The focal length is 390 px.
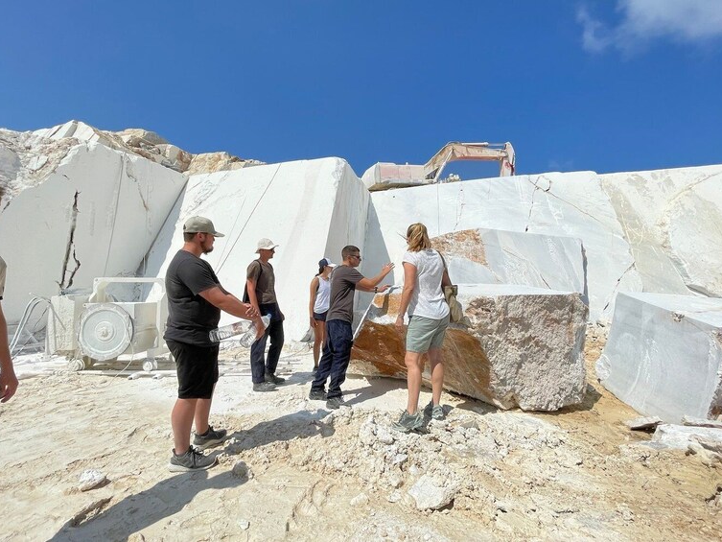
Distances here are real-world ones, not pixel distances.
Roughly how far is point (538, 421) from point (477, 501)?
49.5 inches

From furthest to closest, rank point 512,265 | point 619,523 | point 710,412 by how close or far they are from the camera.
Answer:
point 512,265 → point 710,412 → point 619,523

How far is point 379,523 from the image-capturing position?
68.8 inches

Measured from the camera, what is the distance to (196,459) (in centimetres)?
217

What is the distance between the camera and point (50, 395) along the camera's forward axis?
3514 millimetres

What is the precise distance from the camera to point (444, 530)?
5.68 feet

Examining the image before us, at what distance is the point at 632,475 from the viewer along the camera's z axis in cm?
226

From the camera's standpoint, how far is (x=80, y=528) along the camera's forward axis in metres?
1.72

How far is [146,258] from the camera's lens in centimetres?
732

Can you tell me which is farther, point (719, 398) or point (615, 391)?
point (615, 391)

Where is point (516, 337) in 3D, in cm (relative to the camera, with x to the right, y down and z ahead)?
(118, 50, 296)

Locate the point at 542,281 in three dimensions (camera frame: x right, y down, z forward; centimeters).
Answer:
(278, 16, 600)

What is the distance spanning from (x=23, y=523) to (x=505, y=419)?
285 centimetres

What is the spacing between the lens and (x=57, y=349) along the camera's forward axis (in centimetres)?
420

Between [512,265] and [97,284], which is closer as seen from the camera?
[97,284]

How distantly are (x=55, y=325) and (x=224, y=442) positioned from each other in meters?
3.01

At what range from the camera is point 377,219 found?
8.82 meters

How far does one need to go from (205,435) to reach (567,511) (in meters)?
2.03

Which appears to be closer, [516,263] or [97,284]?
[97,284]

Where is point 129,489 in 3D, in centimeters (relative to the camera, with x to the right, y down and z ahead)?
(-118, 112, 201)

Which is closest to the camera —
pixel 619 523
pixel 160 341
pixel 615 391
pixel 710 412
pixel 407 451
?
pixel 619 523

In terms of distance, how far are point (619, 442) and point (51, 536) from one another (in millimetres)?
3315

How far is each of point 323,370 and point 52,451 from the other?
184 centimetres
